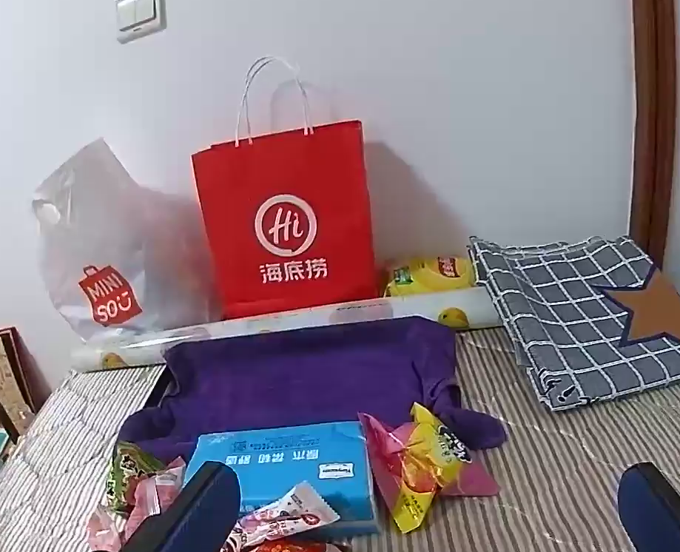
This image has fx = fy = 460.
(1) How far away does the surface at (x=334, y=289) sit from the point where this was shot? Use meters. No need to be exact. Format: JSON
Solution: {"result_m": 0.63}
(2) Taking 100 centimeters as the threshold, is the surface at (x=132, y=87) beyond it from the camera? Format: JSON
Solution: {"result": false}
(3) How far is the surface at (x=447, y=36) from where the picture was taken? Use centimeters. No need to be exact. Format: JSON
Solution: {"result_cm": 59}
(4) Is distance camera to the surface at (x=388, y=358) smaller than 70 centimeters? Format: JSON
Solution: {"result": true}
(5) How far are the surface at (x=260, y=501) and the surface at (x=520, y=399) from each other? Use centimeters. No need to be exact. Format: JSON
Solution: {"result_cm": 29}
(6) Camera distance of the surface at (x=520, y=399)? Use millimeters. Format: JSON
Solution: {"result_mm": 439}
